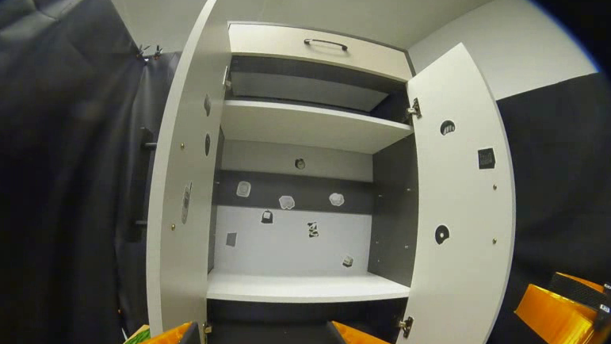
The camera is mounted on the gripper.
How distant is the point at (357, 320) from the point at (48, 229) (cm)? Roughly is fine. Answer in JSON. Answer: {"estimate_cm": 100}
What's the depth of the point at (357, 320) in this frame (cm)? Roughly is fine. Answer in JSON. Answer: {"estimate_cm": 71}
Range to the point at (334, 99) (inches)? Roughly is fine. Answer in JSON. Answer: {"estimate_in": 31}
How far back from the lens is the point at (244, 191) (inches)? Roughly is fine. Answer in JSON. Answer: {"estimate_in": 29}
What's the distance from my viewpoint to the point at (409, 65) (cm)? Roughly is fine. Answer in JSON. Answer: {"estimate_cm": 62}
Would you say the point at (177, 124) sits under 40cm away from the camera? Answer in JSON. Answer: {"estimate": true}
